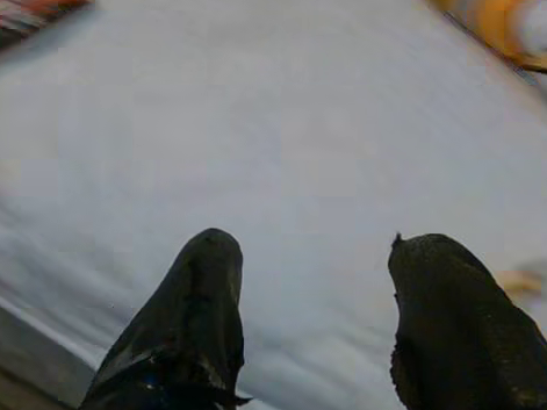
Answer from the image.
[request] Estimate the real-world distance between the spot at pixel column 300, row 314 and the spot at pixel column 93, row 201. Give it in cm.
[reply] 17.8
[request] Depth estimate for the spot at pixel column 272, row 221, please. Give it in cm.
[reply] 33.5
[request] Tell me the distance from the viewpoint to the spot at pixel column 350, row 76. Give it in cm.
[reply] 46.4
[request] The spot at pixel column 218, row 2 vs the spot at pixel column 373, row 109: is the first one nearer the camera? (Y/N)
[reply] N
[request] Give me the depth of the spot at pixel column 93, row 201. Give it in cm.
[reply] 35.0
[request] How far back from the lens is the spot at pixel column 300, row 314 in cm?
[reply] 29.5
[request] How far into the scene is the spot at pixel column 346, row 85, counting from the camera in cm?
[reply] 45.1
